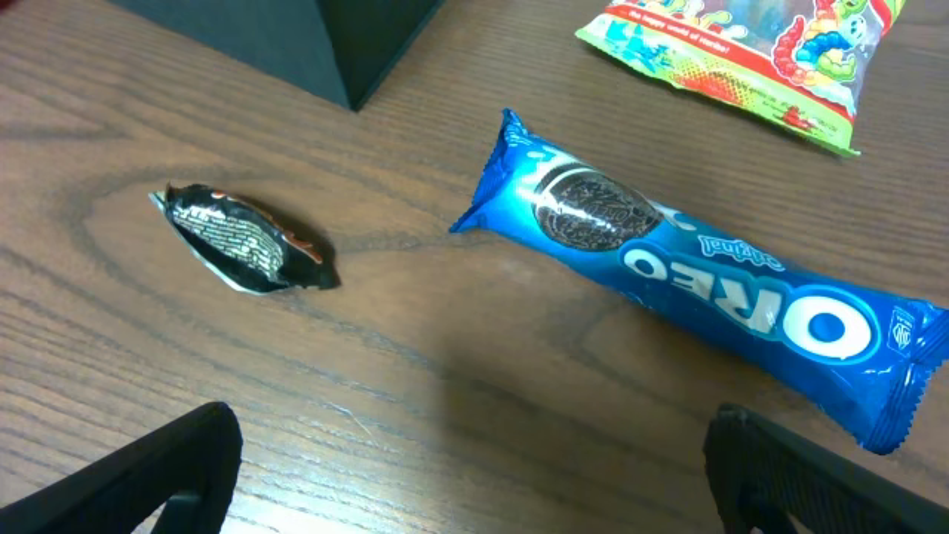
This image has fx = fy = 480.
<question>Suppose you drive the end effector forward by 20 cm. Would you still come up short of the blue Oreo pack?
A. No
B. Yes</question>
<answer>A</answer>
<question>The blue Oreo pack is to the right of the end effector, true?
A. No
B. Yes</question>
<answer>B</answer>
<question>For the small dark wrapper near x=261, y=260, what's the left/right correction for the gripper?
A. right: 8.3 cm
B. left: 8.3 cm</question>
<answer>B</answer>
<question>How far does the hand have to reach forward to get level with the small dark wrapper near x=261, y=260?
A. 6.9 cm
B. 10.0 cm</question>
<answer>B</answer>
